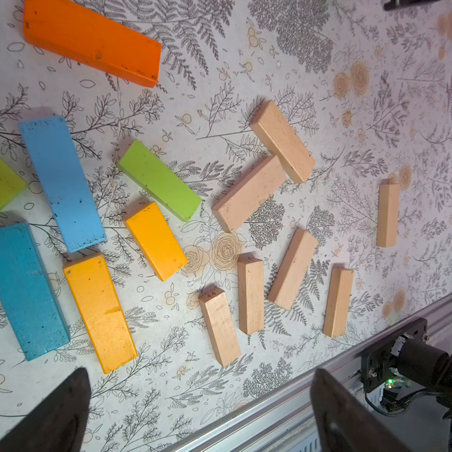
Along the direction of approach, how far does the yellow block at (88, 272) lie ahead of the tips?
Around 9.7 cm

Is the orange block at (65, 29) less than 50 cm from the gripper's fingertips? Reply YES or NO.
YES

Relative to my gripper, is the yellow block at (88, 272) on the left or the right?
Left

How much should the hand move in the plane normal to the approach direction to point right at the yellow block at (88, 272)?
Left by 8.7 cm and down by 2.2 cm

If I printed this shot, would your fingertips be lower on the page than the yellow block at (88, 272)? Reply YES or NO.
YES

